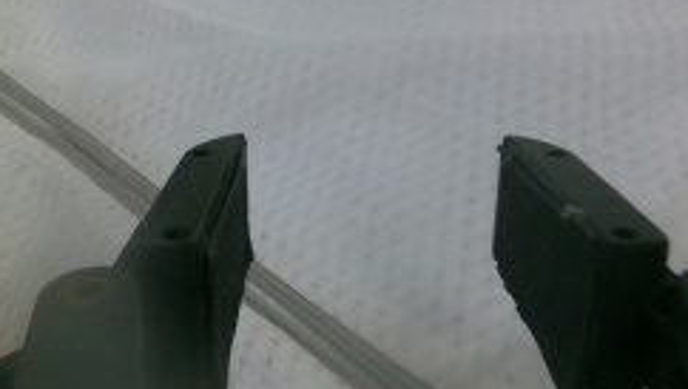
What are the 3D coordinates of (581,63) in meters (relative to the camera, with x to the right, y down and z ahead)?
(0.078, -0.044, 0.204)

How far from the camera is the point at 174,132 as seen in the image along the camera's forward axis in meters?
0.215

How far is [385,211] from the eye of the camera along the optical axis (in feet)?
0.614

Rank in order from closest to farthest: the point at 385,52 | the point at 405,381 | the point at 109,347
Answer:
the point at 109,347 < the point at 405,381 < the point at 385,52

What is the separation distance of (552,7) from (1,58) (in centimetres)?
22.7

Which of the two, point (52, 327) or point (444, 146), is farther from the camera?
point (444, 146)

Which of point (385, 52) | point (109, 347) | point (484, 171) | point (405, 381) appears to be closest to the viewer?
point (109, 347)

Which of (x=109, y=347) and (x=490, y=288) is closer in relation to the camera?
(x=109, y=347)

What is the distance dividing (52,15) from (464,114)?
0.631 ft

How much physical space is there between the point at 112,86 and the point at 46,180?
0.152 ft

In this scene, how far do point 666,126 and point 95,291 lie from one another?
0.179 meters

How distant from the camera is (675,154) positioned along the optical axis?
18.6 cm

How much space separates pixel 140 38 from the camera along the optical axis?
24.9cm

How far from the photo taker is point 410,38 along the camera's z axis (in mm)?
224

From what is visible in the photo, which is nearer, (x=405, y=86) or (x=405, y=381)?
(x=405, y=381)

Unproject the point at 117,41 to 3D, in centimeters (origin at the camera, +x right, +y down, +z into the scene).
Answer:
(-9.5, -6.4, 25.1)

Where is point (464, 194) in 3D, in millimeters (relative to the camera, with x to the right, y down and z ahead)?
(36, 0, 187)

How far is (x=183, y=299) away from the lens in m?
0.074

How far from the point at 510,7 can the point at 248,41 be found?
9.9 centimetres

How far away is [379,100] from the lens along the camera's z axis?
210 millimetres

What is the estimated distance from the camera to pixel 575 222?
0.264 ft

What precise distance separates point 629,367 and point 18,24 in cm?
28.3

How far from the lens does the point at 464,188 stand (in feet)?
0.617
